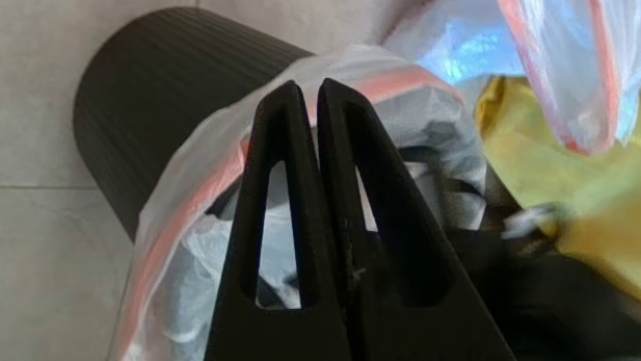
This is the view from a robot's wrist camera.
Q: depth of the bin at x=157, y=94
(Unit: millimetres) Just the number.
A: 479
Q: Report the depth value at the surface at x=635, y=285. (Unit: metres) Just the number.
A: 0.839
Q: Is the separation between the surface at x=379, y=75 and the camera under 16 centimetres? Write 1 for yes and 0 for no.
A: 0
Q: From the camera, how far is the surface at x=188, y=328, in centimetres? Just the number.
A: 38.6
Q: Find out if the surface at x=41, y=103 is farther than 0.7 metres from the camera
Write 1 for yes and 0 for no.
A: 0
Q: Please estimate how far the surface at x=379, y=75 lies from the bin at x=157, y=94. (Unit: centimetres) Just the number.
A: 17.9
